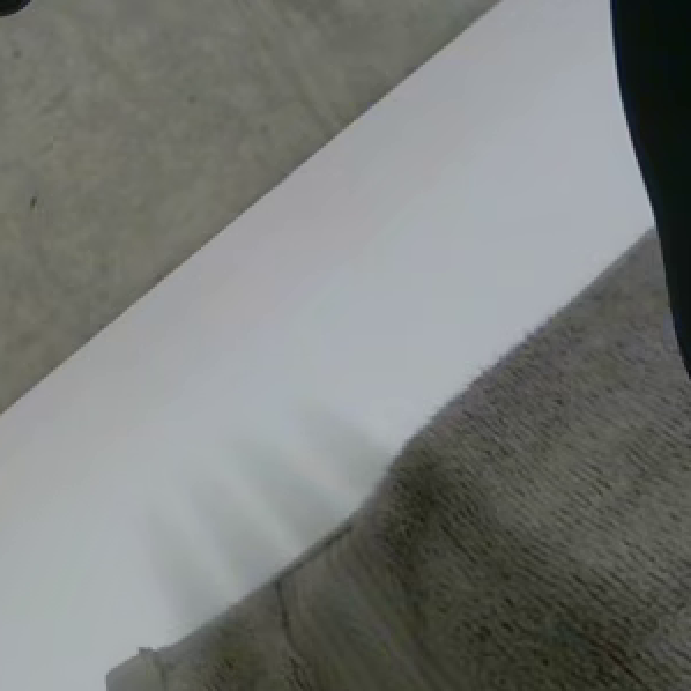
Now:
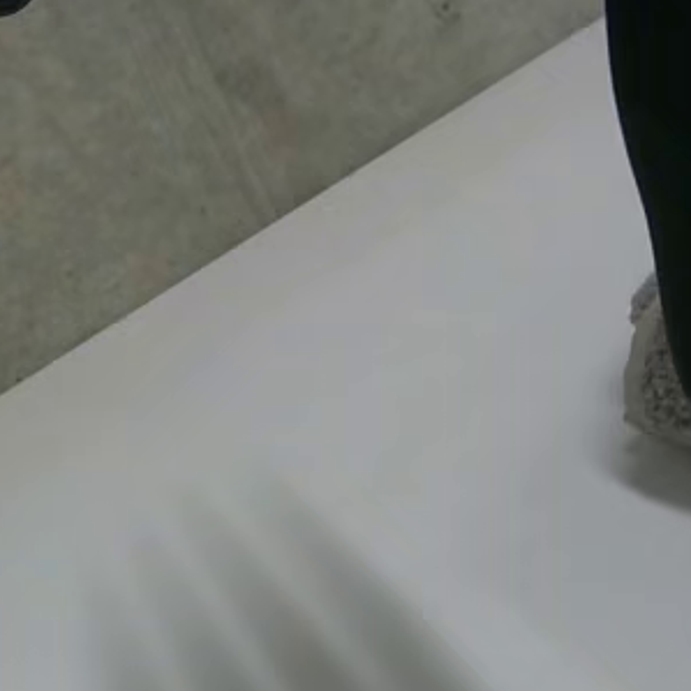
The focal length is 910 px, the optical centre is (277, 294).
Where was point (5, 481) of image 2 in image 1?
[111, 426]
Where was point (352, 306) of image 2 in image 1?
[451, 200]
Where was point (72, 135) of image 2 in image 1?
[123, 64]
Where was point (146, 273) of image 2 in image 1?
[216, 201]
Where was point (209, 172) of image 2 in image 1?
[267, 87]
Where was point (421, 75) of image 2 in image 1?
out of view
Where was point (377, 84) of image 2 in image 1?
out of view
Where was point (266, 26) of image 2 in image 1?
out of view
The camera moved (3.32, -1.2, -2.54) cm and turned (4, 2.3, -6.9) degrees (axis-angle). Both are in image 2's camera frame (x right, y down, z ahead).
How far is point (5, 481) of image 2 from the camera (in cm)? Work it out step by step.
Same point in image 1: (111, 426)
Lens distortion: small
Without the rotation = (111, 426) rotated by (-4, -2.3, 6.9) degrees = (52, 469)
Parallax in x = 52 - 5 = 47 px
Pixels from centre = 52 - 277 = -225 px
Depth = (focal length · move right - pixels from centre · move ahead) / parallax = (910 · 3.32 - (-225) · (-2.54)) / 47 = (3021.2 - 571.5) / 47 = 2449.7 / 47 = 52.1 cm
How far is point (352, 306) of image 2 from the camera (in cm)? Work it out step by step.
Same point in image 1: (451, 200)
Lens distortion: small
Without the rotation = (451, 200) rotated by (-4, -2.3, 6.9) degrees = (419, 283)
Parallax in x = 419 - 352 = 67 px
Pixels from centre = 419 - 277 = 142 px
Depth = (focal length · move right - pixels from centre · move ahead) / parallax = (910 · 3.32 - 142 · (-2.54)) / 67 = (3021.2 - (-360.68)) / 67 = 3381.88 / 67 = 50.5 cm
